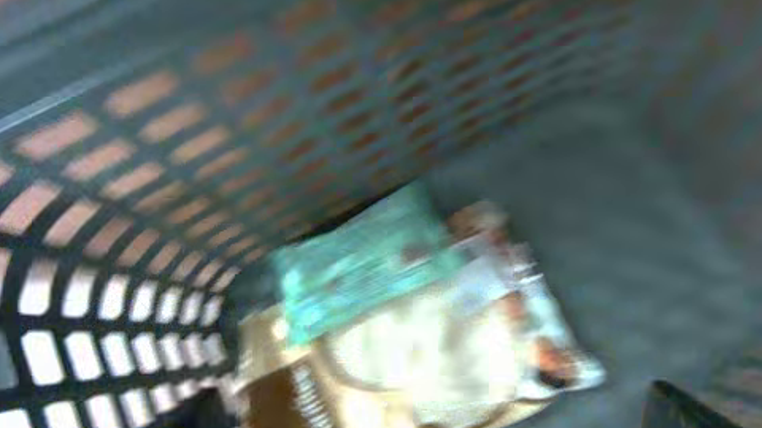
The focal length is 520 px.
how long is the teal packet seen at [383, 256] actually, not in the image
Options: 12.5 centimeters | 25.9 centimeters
12.5 centimeters
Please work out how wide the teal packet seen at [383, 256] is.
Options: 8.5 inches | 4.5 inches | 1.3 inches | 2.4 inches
2.4 inches
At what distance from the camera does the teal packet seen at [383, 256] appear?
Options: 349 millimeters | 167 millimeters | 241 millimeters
349 millimeters
